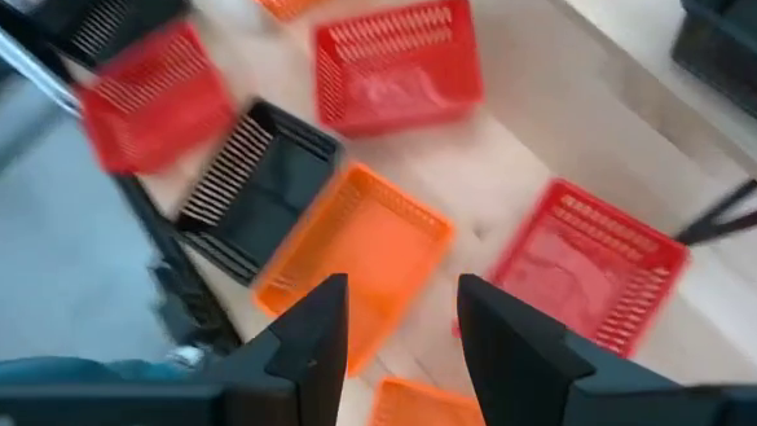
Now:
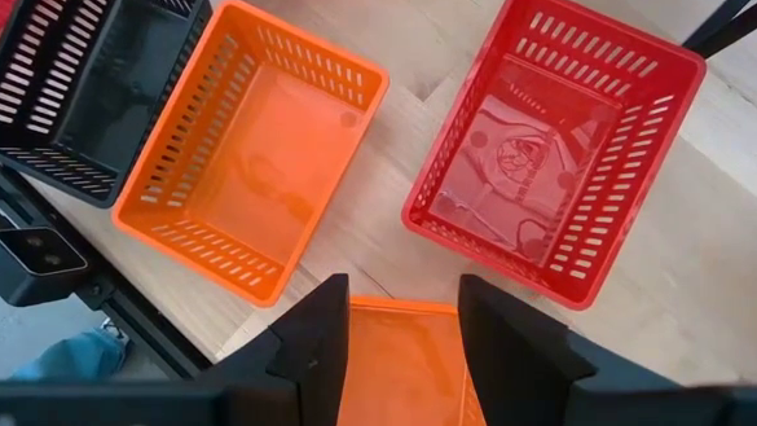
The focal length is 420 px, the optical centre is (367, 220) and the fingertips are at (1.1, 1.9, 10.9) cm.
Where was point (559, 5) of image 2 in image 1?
[584, 197]
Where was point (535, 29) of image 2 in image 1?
[570, 206]
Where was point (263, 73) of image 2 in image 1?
[367, 204]
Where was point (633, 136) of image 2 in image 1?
[641, 291]
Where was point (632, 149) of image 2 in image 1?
[639, 299]
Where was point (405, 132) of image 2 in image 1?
[465, 262]
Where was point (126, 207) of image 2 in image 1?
[262, 289]
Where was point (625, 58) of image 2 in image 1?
[636, 237]
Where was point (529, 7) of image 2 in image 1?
[564, 192]
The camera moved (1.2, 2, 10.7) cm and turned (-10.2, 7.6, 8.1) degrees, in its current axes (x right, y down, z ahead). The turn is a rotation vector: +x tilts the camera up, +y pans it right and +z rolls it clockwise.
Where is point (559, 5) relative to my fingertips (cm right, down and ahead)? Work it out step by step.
In image 1: (584, 197)
Lens distortion: small
Corrected for the turn = (584, 197) rotated by (10.2, -7.6, -8.1) degrees = (513, 98)
Shift in y = 98 - 5 = 93 px
Pixels from centre = 98 - 220 = -122 px
Depth = (focal length * move down - pixels from centre * move ahead) / shift = (420 * 2 - (-122) * 10.7) / 93 = (840 - (-1305.4)) / 93 = 2145.4 / 93 = 23.1 cm
Right of the camera: about 10.7 cm
Down from the camera: about -11.9 cm
Offset = (right, down, depth) - fingertips = (10.7, -11.9, 23.1) - (1.1, 1.9, 10.9) = (9.6, -13.8, 12.2) cm
If I closed now, would that point be between the fingertips? no
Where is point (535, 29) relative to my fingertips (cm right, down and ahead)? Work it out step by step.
In image 1: (570, 206)
Lens distortion: small
Corrected for the turn = (570, 206) rotated by (10.2, -7.6, -8.1) degrees = (501, 109)
Shift in y = 109 - 29 = 80 px
Pixels from centre = 109 - 220 = -111 px
Depth = (focal length * move down - pixels from centre * move ahead) / shift = (420 * 2 - (-111) * 10.7) / 80 = (840 - (-1187.7)) / 80 = 2027.7 / 80 = 25.3 cm
Right of the camera: about 10.2 cm
Down from the camera: about -11.7 cm
Offset = (right, down, depth) - fingertips = (10.2, -11.7, 25.3) - (1.1, 1.9, 10.9) = (9.1, -13.6, 14.4) cm
If I closed now, would that point be between the fingertips? no
